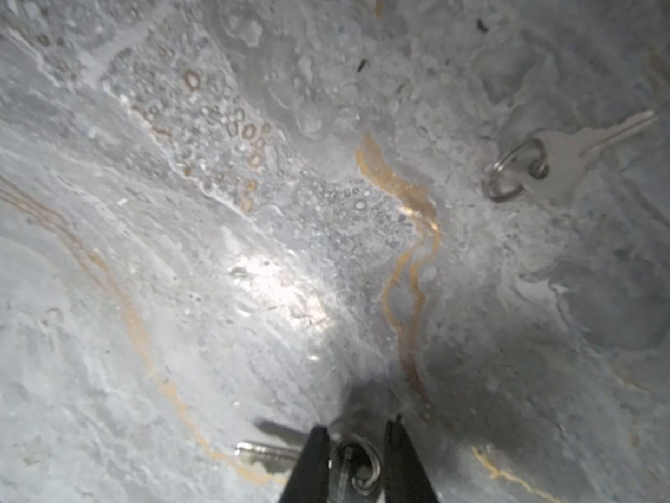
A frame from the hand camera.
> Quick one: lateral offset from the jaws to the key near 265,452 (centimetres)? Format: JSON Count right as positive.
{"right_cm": -2.7}
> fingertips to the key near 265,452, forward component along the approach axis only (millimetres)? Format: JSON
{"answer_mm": 10}
